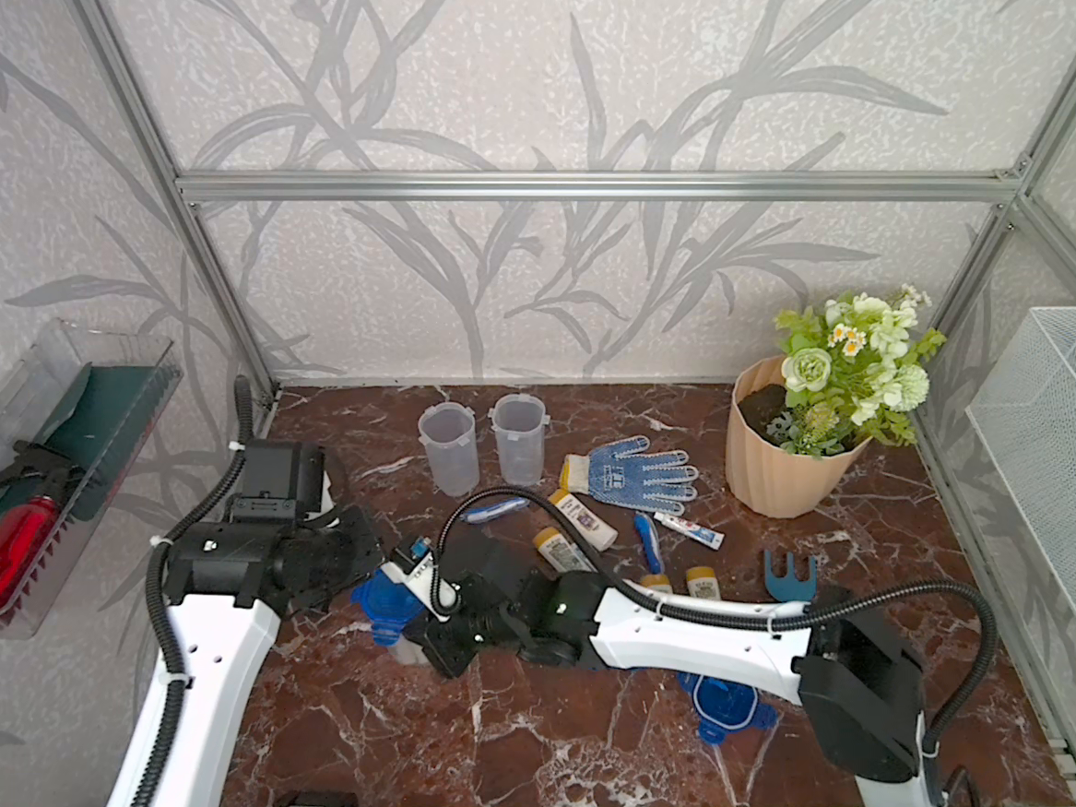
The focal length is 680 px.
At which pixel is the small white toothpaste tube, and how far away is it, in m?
(715, 540), 1.016 m
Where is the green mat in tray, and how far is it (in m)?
(91, 440), 0.722 m
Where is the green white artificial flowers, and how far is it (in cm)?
(857, 358), 85.6 cm
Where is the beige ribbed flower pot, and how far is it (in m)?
(774, 480), 0.952 m
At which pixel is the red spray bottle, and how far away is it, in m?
(1, 557), 0.597 m
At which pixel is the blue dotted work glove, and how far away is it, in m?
(659, 480), 1.089 m
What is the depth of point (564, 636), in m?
0.59
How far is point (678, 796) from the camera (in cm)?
80.3
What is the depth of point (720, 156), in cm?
95.8
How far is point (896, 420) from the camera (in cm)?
90.3
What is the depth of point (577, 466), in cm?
110.2
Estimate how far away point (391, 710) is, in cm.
86.8
